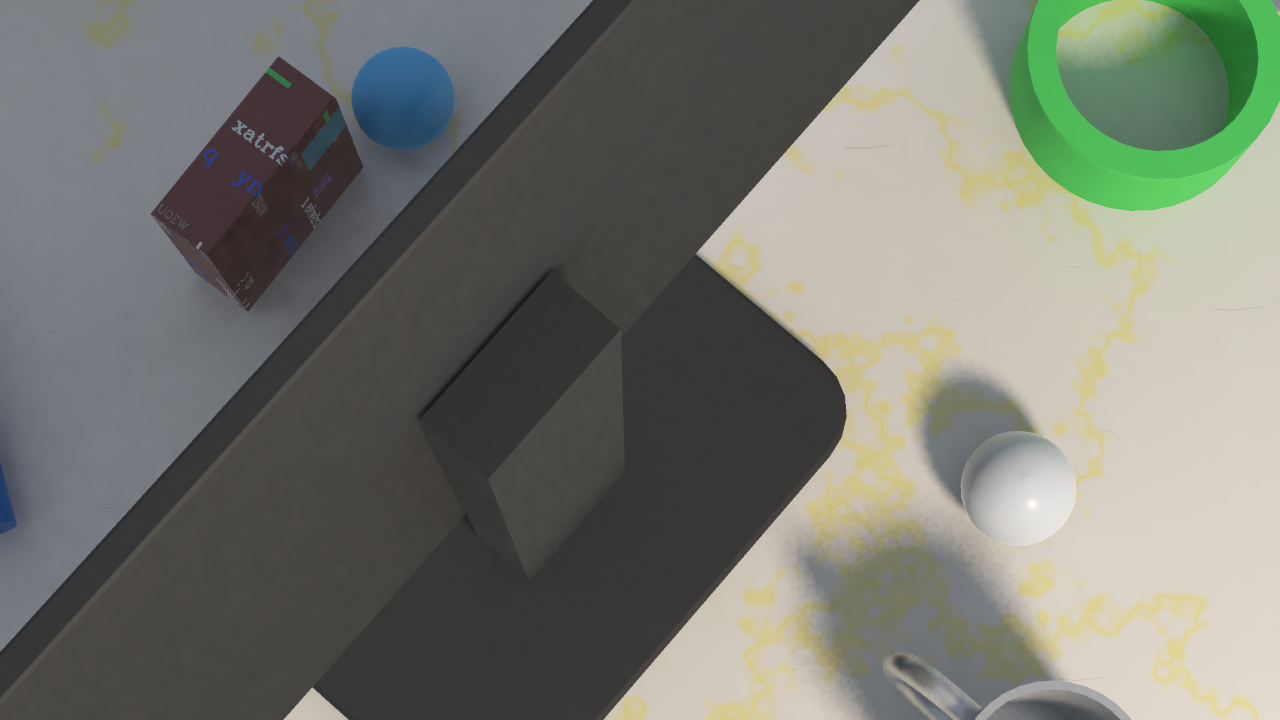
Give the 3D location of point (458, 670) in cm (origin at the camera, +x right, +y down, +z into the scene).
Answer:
(-6.8, 11.6, 94.9)

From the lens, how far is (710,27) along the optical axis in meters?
0.654

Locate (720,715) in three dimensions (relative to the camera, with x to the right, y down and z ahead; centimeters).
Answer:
(3.0, 13.4, 95.6)

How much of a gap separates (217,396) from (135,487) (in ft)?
0.153

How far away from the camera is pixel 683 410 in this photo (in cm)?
96.8

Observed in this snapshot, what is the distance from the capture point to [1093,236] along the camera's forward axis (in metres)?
0.991

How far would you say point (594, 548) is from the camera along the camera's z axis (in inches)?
37.71

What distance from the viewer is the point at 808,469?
96.4 centimetres

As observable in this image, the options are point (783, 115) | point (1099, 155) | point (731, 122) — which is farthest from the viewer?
point (1099, 155)

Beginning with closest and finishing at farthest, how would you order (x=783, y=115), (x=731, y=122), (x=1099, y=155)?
(x=731, y=122), (x=783, y=115), (x=1099, y=155)

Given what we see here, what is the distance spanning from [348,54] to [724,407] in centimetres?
20.6

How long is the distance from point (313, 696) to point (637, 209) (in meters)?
0.293

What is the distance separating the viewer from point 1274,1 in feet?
5.685

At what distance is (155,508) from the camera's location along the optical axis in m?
0.546

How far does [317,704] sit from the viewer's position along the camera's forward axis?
0.956m

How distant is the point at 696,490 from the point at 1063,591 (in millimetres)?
145

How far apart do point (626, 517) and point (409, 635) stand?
93 millimetres

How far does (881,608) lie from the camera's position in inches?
37.94

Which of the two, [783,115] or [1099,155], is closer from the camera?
[783,115]

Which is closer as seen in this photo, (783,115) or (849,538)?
(783,115)

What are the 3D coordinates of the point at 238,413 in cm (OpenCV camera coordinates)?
(-8.7, 1.2, 55.0)

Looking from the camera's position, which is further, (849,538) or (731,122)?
(849,538)

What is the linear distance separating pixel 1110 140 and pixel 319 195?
0.299 meters
